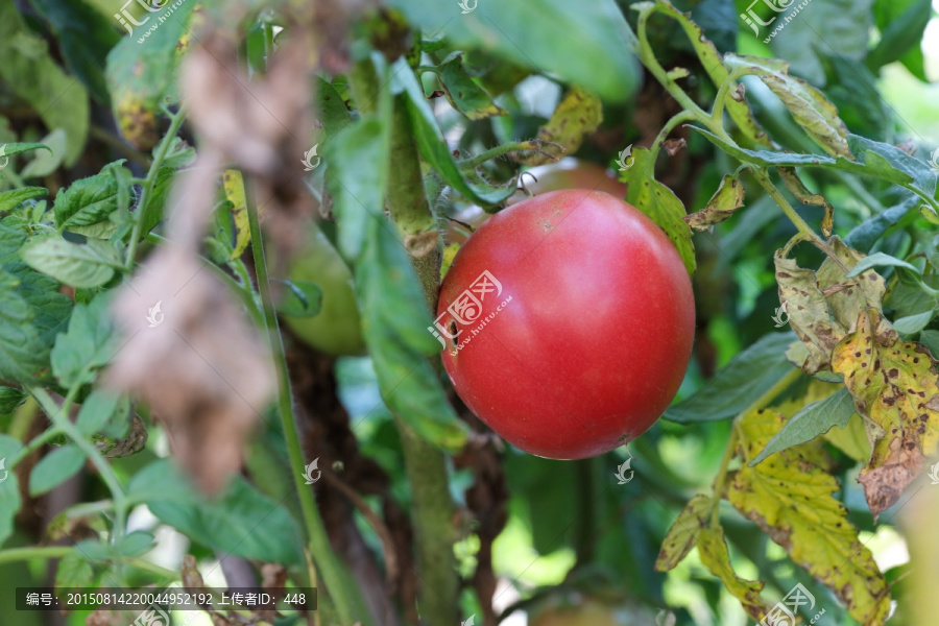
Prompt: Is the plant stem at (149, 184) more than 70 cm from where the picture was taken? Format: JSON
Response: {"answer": false}

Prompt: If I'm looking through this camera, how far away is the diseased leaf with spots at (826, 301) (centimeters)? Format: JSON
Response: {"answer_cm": 34.9}

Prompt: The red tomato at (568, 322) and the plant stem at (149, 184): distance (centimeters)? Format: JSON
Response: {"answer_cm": 12.5}

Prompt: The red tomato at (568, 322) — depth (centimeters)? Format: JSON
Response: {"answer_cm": 33.4}

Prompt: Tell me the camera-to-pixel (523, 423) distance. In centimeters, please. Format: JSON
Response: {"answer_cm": 34.8}

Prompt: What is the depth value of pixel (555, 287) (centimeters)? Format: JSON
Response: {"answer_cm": 33.5}

